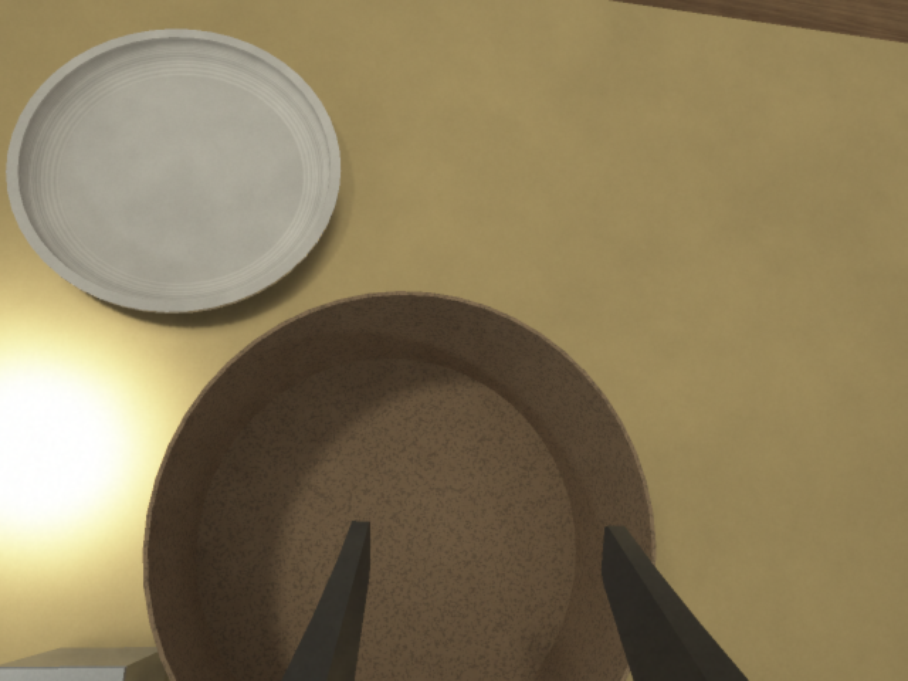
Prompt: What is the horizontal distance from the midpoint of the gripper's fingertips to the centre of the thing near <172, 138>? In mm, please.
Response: ~186 millimetres

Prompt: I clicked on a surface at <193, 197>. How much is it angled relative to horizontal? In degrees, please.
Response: ~0°

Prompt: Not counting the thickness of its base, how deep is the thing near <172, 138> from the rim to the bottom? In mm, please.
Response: ~11 millimetres

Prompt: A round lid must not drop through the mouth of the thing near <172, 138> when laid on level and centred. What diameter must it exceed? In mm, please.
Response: ~124 millimetres

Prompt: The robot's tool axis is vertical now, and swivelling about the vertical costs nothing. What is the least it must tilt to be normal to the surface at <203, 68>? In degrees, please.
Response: ~21°

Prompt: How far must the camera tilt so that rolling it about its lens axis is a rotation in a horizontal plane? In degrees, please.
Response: ~20°

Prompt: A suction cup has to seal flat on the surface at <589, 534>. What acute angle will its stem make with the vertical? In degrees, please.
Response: ~89°

